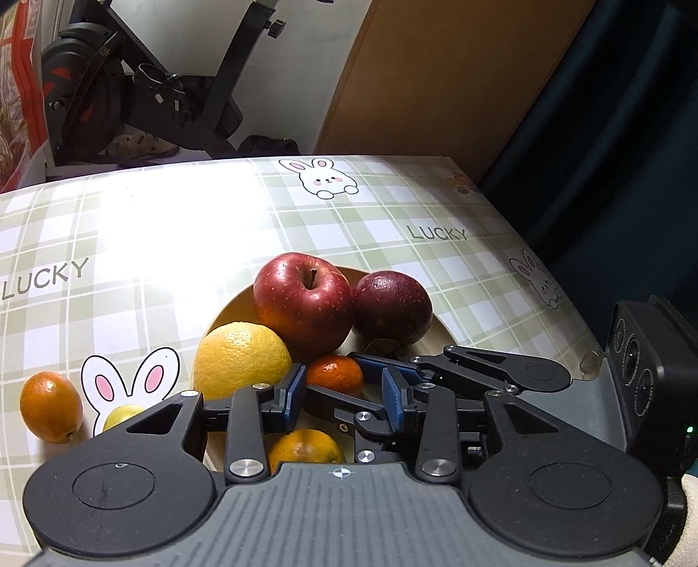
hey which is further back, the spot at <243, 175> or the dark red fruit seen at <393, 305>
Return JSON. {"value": "spot at <243, 175>"}
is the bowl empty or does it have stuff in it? The bowl has several fruits in it.
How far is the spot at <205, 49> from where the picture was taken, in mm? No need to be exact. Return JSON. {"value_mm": 797}
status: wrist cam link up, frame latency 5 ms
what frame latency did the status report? The reported frame latency is 5 ms.
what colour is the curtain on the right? The curtain is dark blue-green.
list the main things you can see I can see a black gripper, a bowl of mixed fruit, an orange fruit on a checked tablecloth with rabbits, a dark curtain and what looks like an exercise bike.
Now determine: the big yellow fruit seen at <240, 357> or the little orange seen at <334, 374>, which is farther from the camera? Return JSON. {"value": "little orange"}
